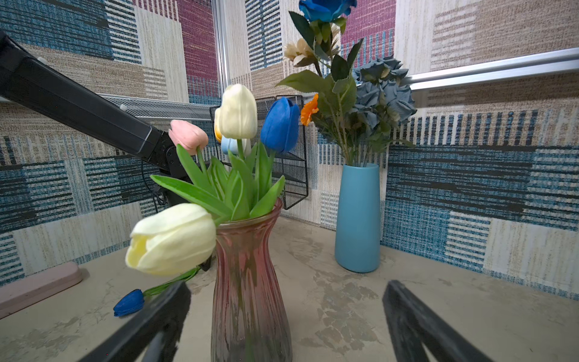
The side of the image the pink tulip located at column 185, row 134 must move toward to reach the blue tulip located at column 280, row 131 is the right.
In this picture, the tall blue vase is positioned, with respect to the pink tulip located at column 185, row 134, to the right.
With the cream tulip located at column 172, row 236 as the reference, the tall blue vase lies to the right in the picture.
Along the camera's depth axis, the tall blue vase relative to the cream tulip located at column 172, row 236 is farther.
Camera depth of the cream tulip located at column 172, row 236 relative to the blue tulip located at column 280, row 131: closer.
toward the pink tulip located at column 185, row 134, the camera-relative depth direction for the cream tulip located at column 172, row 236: farther
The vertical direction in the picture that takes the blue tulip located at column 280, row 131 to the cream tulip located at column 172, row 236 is down.
